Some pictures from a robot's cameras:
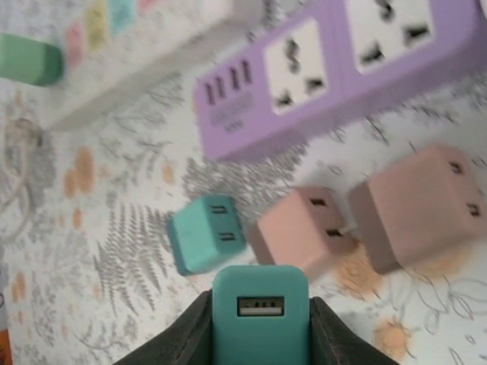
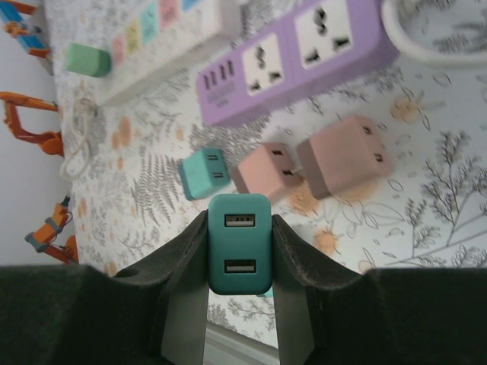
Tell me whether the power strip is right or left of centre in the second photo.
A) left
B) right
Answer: B
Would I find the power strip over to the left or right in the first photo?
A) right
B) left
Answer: A
